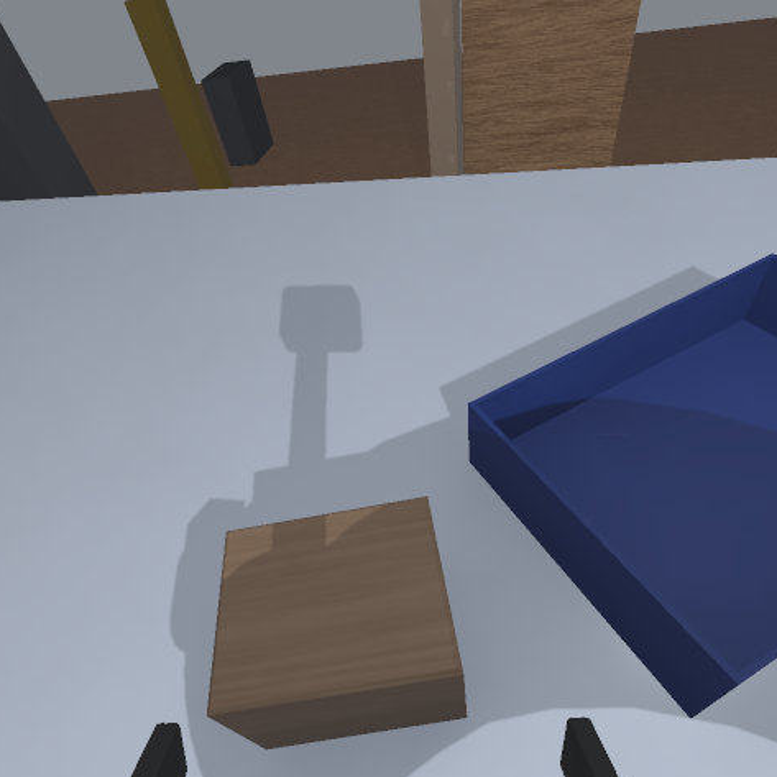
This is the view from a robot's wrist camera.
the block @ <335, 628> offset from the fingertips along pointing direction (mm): 40
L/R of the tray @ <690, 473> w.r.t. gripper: right
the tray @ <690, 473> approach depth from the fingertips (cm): 11.3
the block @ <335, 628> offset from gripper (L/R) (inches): left: 0.4
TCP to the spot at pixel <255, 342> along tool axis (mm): 240
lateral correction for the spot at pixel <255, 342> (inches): left: 2.8
